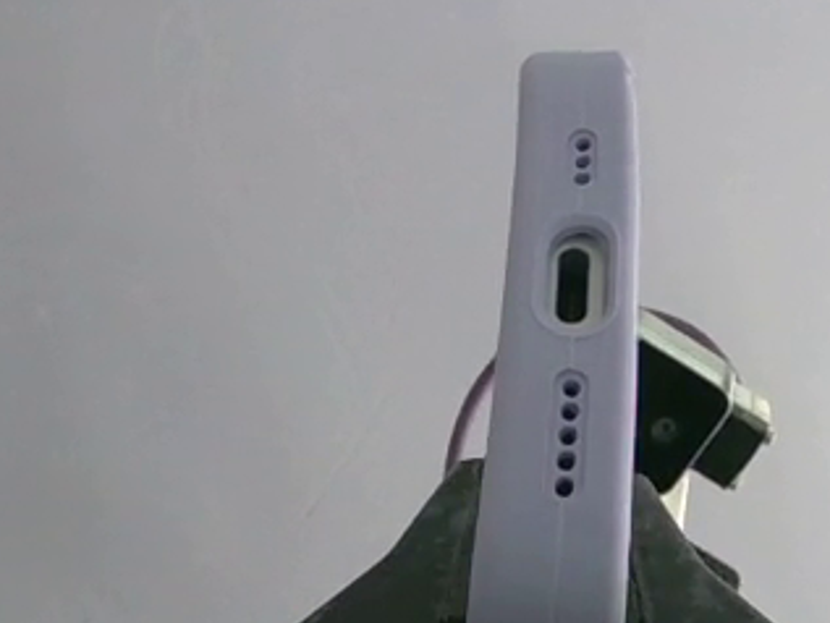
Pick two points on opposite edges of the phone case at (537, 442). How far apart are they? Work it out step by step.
Real span ≈ 1.2 cm
Endpoints: (487, 440), (631, 448)
Span in the image = √((631 − 487)² + (448 − 440)²) = 144 px
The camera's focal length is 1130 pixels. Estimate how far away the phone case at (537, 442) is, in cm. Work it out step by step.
Depth = focal length × real span / span in the image = 1130 × 1.2 / 144 = 9.4 cm
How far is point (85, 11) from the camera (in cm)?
83.2
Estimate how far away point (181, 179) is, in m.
0.849
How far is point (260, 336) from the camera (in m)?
0.864
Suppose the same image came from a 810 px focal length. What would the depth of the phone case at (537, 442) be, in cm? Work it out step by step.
Depth = focal length × real span / span in the image = 810 × 1.2 / 144 = 6.8 cm
